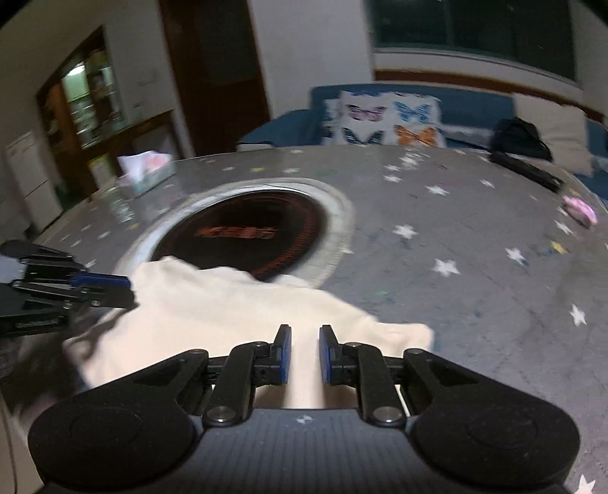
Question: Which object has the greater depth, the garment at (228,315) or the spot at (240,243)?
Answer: The spot at (240,243).

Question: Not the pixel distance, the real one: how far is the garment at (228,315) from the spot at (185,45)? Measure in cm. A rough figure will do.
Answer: 268 cm.

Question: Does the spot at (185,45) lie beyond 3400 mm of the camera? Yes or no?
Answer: No.

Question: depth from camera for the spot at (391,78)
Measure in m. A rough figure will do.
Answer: 1.65 m.

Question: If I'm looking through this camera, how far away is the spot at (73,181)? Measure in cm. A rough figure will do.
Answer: 303 cm.

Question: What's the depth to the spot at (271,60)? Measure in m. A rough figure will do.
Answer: 1.66 m.

